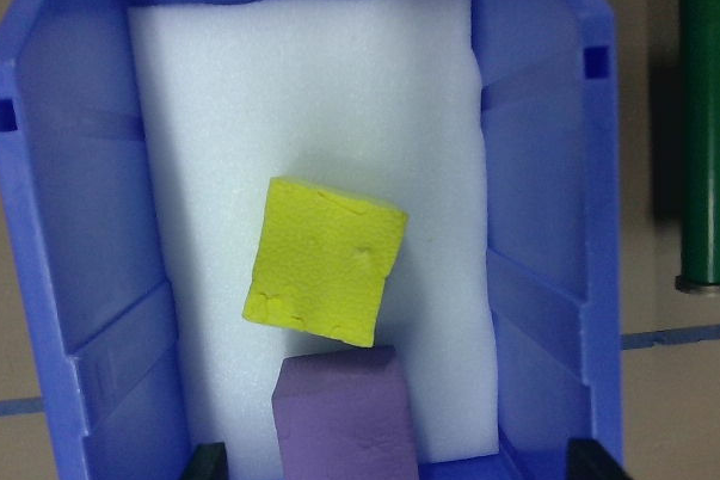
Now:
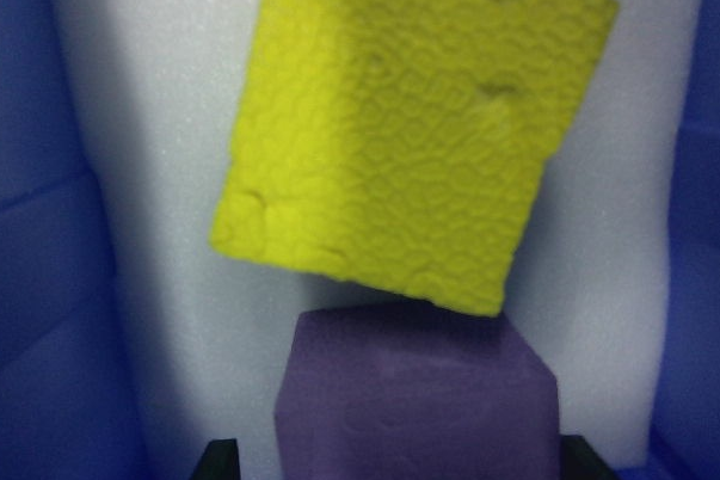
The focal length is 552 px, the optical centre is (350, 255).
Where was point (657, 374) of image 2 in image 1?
[496, 392]
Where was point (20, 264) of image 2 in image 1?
[143, 330]
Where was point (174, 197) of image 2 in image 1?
[213, 293]
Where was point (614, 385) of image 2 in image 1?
[472, 399]
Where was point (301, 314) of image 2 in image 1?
[285, 359]
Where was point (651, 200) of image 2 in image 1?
[478, 289]
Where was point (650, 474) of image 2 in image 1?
[501, 457]
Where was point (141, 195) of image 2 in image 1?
[194, 292]
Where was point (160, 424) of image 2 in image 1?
[199, 430]
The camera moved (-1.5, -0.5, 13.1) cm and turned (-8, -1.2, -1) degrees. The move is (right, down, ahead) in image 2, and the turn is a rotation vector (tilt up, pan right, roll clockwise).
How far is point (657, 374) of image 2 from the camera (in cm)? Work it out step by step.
In image 1: (496, 392)
Lens distortion: small
With the camera's turn undone = (496, 392) rotated by (8, 1.2, 1) degrees = (503, 316)
Disparity in x = 503 - 657 = -154 px
Pixels from centre = 503 - 350 = 153 px
Depth = (focal length * move right - pixels from centre * move ahead) / disparity = (552 * (-1.5) - 153 * 13.1) / (-154) = (-828 - 2004.3) / (-154) = -2832.3 / (-154) = 18.4 cm
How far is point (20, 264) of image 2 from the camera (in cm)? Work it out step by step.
In image 1: (143, 330)
Lens distortion: small
With the camera's turn undone = (143, 330) rotated by (8, 1.2, 1) degrees = (157, 249)
Disparity in x = 157 - 20 = 137 px
Pixels from centre = 157 - 350 = -193 px
Depth = (focal length * move right - pixels from centre * move ahead) / disparity = (552 * (-1.5) - (-193) * 13.1) / 137 = (-828 - (-2528.3)) / 137 = 1700.3 / 137 = 12.4 cm
